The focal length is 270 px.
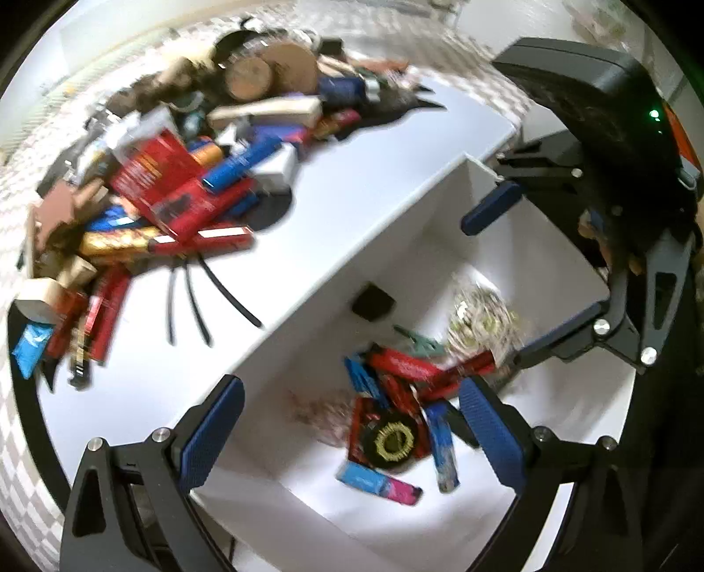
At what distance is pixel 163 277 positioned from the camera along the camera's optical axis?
10.59 inches

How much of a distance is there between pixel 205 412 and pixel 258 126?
1.250 feet

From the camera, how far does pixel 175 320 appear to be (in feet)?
0.835

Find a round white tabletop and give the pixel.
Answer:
(361, 185)

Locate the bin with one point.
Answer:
[387, 220]

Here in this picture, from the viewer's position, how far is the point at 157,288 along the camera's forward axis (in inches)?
10.39

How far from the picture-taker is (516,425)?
67 millimetres

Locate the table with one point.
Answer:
[374,145]

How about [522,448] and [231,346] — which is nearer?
[522,448]

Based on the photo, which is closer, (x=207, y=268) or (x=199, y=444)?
(x=199, y=444)

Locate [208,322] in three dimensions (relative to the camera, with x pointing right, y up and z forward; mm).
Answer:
(-148, -22, 257)

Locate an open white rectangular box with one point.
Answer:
(365, 282)

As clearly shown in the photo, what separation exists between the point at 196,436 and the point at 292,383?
0.192m

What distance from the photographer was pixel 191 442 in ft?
0.202

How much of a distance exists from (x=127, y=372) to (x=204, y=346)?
0.112 m

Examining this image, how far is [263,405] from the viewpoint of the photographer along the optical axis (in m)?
0.243

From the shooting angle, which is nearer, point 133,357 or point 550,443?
point 550,443

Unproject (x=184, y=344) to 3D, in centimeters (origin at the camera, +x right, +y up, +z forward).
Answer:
(-17.6, -4.6, 24.8)

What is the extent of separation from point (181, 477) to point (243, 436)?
207 mm

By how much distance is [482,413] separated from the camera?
0.269 ft

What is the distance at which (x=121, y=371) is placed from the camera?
0.731 feet
